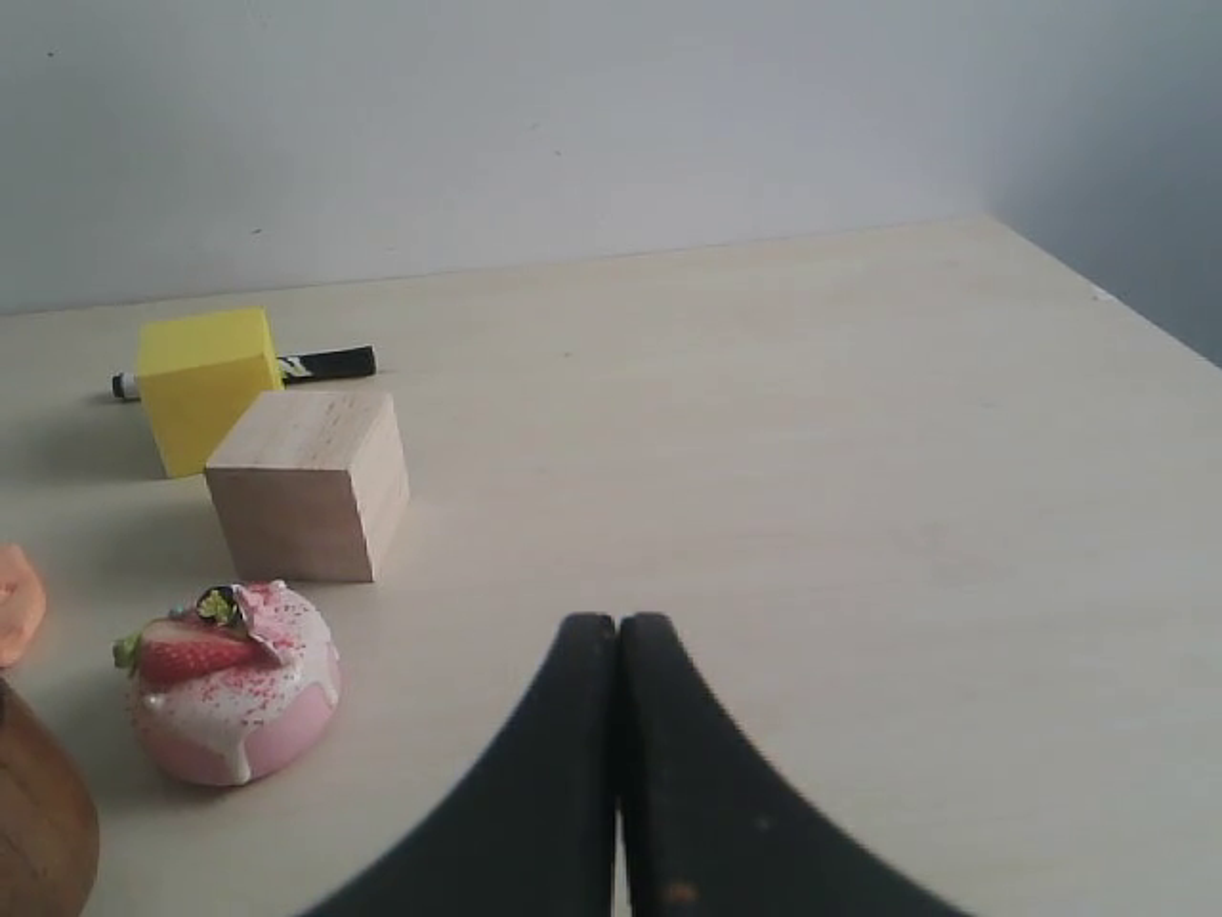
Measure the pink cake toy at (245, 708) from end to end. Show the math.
Actual size ≈ 6.2 cm
Opposite edges: (194, 606), (276, 770)
Apparent size = sqrt((276 - 194)^2 + (770 - 606)^2) = 183 px
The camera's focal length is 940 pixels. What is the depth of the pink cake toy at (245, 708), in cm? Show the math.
Distance from the camera = focal length * actual size / apparent size = 940 * 6.2 / 183 = 31.8 cm
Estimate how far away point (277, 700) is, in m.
0.31
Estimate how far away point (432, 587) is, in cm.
39.8
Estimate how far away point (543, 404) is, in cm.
52.3
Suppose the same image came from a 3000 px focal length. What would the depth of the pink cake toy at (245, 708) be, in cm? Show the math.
Distance from the camera = focal length * actual size / apparent size = 3000 * 6.2 / 183 = 101.6 cm
